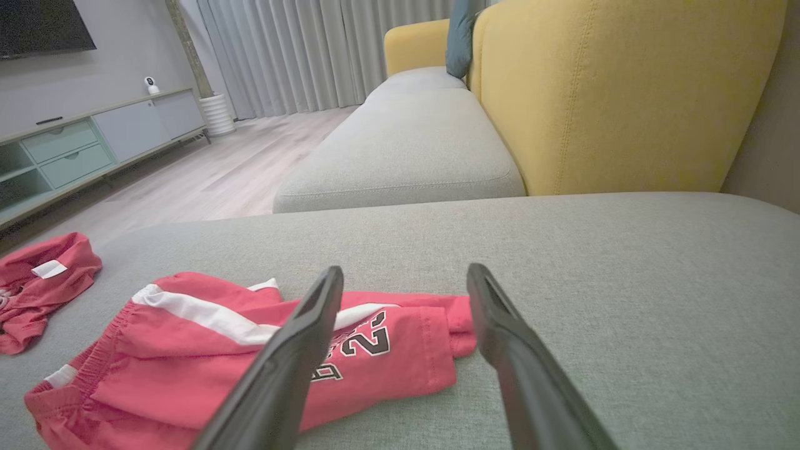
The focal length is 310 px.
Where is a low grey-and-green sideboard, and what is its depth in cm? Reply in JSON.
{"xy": [57, 157], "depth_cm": 168.7}
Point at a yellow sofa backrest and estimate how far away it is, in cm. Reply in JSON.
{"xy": [617, 83], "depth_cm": 43.6}
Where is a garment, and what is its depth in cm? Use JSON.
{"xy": [137, 392], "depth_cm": 21.7}
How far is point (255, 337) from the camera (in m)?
0.22
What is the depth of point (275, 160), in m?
2.14
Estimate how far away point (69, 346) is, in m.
0.30
